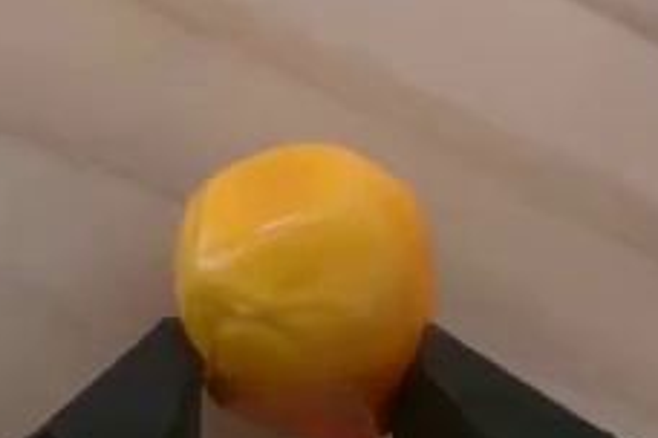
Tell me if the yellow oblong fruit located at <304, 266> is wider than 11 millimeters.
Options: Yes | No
Yes

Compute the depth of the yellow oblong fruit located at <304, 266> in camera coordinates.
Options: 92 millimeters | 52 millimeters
92 millimeters

